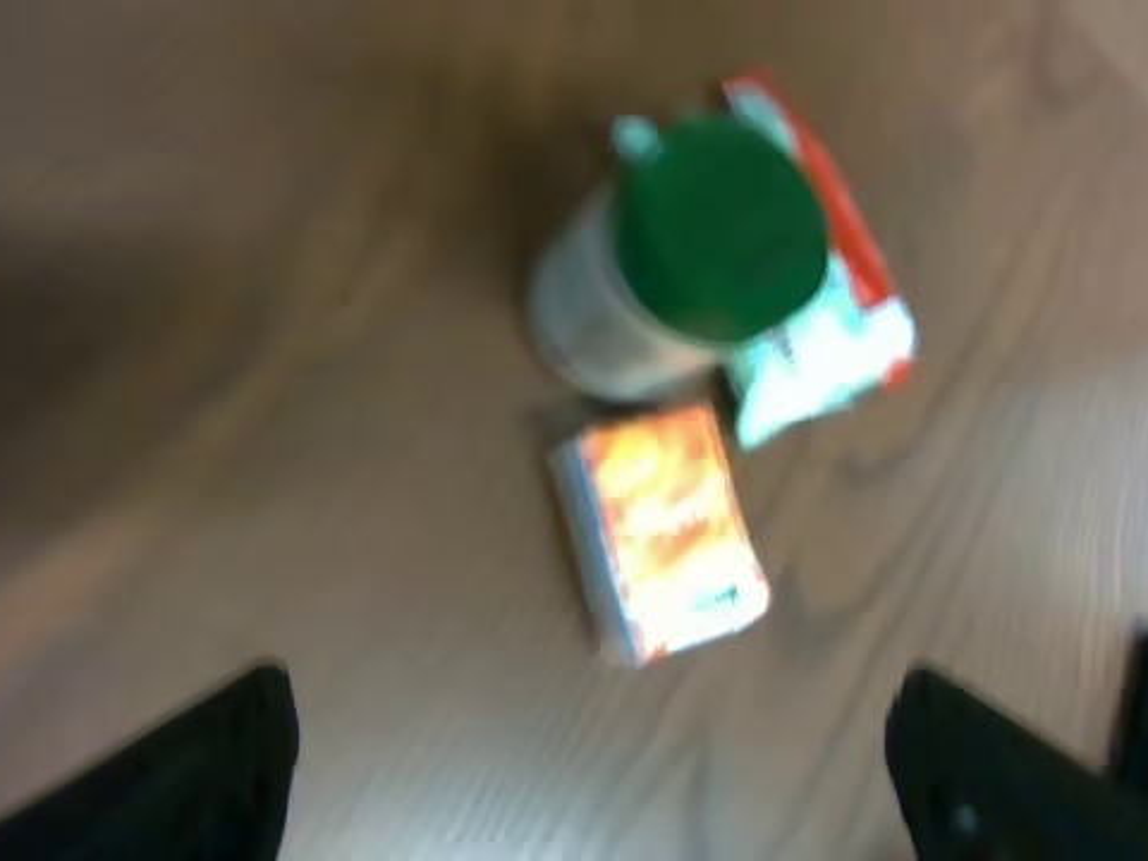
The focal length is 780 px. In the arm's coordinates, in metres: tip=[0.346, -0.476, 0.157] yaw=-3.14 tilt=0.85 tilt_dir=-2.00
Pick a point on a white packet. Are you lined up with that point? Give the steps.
White packet: pixel (833, 324)
Spot straight below the gripper: (359, 679)
Error right in the picture ~ 0.166 m
Error up in the picture ~ 0.135 m
Picture right, in the arm's axes = (cos(yaw), sin(yaw)) = (cos(-3.14), sin(-3.14)) = (-1.000, -0.002)
Picture up, in the arm's axes = (-sin(yaw), cos(yaw)) = (0.002, -1.000)
Move = error right * picture right + error up * picture up = 0.166 * (-1.000, -0.002) + 0.135 * (0.002, -1.000) = (-0.166, -0.135) m
Goal = tip + move = (0.346, -0.476) + (-0.166, -0.135) = (0.180, -0.611) m
Distance to move = sqrt((-0.166)**2 + (-0.135)**2) = 0.214 m
Lined up (within 0.02 m)? 0.214 >= 0.02, so no
